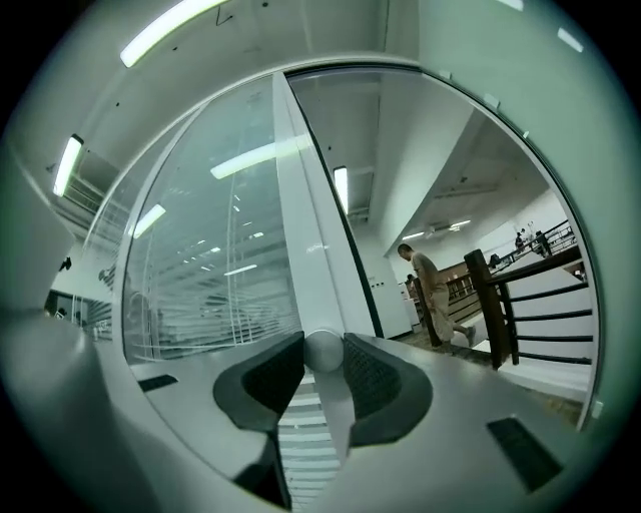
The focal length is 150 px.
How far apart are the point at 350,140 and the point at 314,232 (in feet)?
9.786

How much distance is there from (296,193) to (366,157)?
3233 millimetres

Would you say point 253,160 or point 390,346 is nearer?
point 390,346

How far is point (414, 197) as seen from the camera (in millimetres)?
1920

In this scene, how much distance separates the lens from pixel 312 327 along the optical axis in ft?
0.385

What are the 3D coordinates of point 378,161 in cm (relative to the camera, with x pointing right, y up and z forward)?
(108.1, 186.8, 258.0)

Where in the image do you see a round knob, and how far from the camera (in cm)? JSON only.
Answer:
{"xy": [323, 353], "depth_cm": 10.5}

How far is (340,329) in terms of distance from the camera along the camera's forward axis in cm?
11.4

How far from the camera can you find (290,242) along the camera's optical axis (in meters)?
0.126

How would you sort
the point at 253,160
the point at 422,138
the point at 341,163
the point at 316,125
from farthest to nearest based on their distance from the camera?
the point at 341,163 > the point at 316,125 > the point at 422,138 > the point at 253,160

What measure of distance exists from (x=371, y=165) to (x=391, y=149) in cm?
77.8

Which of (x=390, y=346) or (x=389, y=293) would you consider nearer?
(x=390, y=346)

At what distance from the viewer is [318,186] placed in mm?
145

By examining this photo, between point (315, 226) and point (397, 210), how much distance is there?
2868 millimetres

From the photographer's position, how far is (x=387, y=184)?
8.490 feet

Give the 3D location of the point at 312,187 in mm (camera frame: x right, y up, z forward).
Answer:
(-10, 70, 144)

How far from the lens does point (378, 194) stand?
10.156 feet

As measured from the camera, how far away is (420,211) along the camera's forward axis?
2.002 meters
